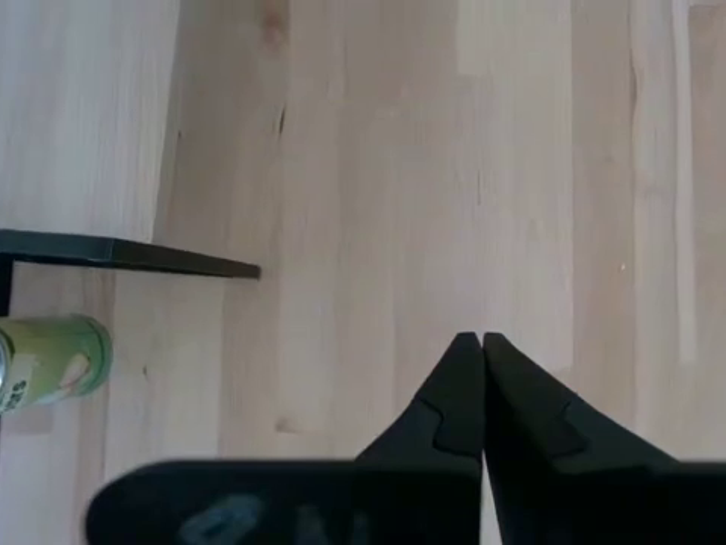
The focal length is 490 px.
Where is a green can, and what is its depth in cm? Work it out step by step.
Location: (24, 362)
Endpoints: (25, 318), (27, 404)
Size in the image = sqrt((27 - 25)**2 + (404 - 318)**2) = 86 px
Real size ~ 5.9 cm
Depth = focal length * real size / size in the image = 490 * 5.9 / 86 = 33.6 cm
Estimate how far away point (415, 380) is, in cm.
38.5
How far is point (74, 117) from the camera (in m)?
0.260
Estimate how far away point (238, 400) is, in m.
0.392
